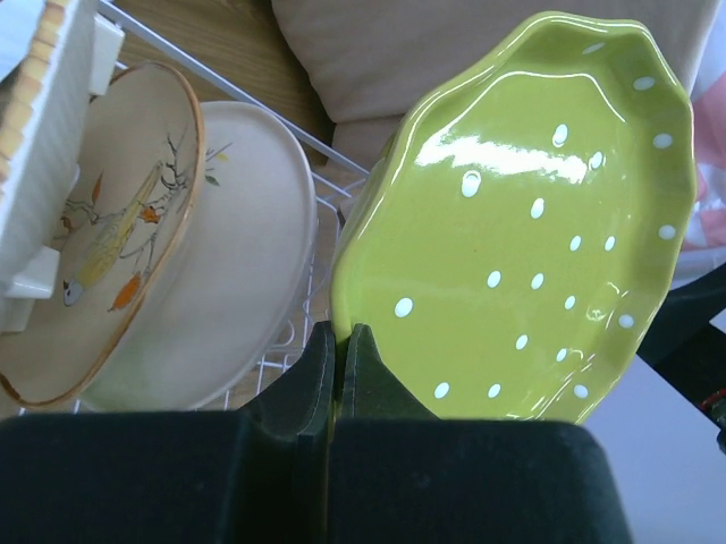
### Of the two, the point at (639, 34) and the point at (413, 433), which one is farther back?
(1) the point at (413, 433)
(2) the point at (639, 34)
2

### Quick one: depth of the point at (188, 204)?
(1) 10.5 cm
(2) 34.8 cm
(3) 19.1 cm
(4) 5.8 cm
3

### Give me the depth of the point at (537, 248).
(1) 13.4 cm
(2) 19.1 cm
(3) 27.1 cm
2

### hey which is further back, the point at (459, 152) or the point at (504, 396)
(1) the point at (504, 396)
(2) the point at (459, 152)
1

### The point at (447, 398) is less than 9 cm from camera, true?
(1) Yes
(2) No
2

